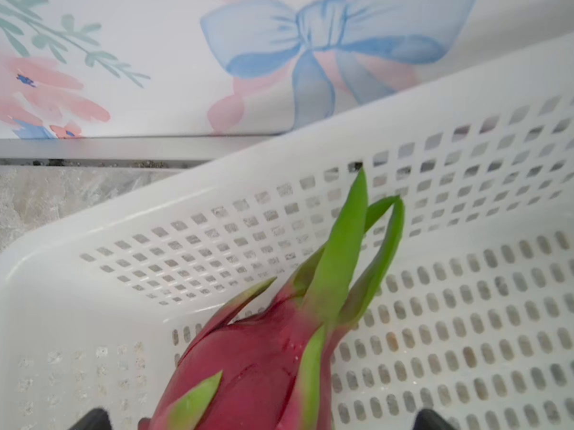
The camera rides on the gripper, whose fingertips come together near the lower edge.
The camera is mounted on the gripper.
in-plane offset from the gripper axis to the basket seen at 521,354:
right 142 millimeters / down 43 millimeters
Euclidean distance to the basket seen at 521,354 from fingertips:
165 millimeters
